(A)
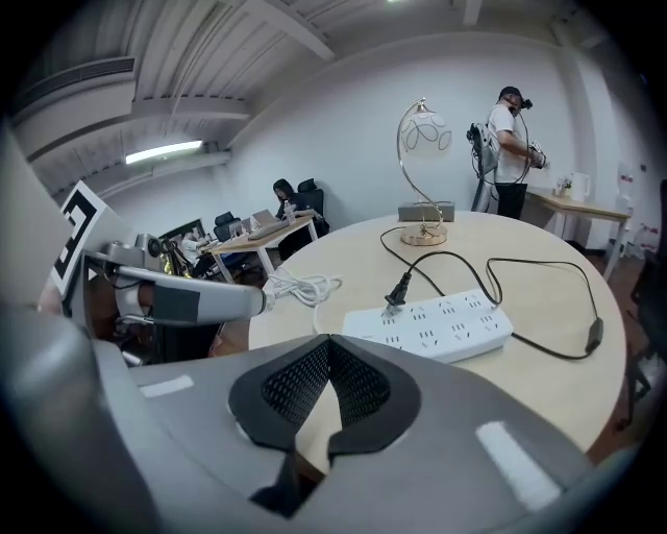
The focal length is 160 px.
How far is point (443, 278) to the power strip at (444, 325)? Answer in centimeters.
Somewhere around 14.9 centimeters.

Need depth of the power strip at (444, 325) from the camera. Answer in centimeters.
About 15.4 centimeters.

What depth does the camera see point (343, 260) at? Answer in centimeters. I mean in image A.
About 45.0 centimeters.

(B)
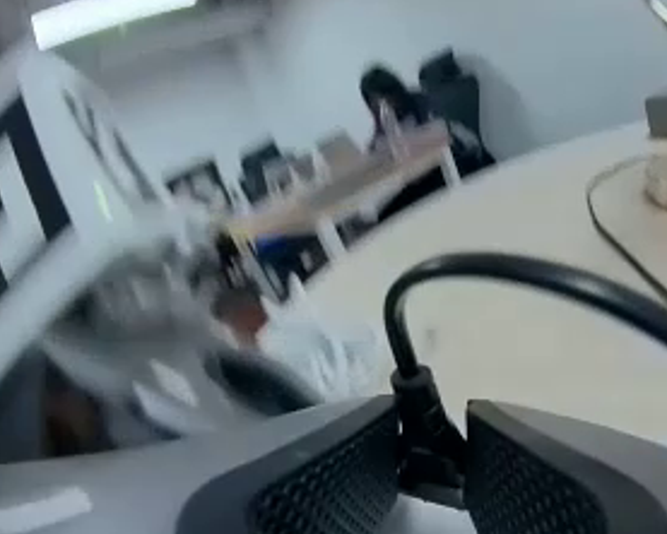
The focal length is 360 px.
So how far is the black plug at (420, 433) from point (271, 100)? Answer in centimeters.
Roughly 365.9 centimeters in a straight line.

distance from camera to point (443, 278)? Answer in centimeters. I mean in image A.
Looks like 27.0 centimeters.

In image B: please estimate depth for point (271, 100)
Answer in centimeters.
Somewhere near 332.2 centimeters.

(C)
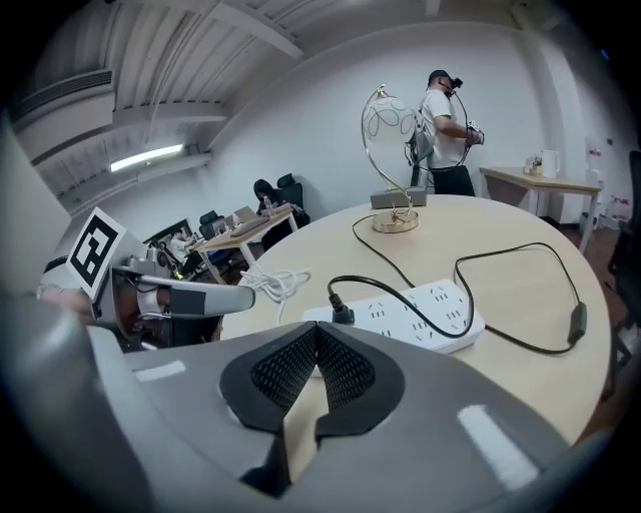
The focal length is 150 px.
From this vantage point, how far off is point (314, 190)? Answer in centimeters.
182.2 centimeters.

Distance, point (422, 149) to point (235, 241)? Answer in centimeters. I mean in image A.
Around 151.2 centimeters, point to point.

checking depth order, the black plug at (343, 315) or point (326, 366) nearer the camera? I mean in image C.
Point (326, 366) is the nearer one.

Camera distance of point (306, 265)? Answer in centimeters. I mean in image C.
38.7 centimeters from the camera.

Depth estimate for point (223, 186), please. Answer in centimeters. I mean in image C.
Its depth is about 245.2 centimeters.

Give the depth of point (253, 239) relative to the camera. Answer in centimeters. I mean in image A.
About 110.8 centimeters.

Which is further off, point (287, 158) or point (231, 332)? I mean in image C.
Farther: point (287, 158)

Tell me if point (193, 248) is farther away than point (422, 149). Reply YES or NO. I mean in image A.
YES

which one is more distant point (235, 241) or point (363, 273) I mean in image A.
Point (235, 241), I'd say.

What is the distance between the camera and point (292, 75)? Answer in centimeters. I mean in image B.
It's about 289.7 centimeters away.

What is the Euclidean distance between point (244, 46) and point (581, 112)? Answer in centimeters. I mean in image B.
Straight line: 325.7 centimeters.

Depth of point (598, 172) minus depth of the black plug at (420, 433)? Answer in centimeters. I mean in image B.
28.2 centimeters behind.

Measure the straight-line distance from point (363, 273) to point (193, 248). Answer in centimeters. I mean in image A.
Roughly 304.9 centimeters.

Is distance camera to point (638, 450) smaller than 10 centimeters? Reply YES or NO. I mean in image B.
YES

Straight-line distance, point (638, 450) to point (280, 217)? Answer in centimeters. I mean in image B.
Approximately 130.8 centimeters.

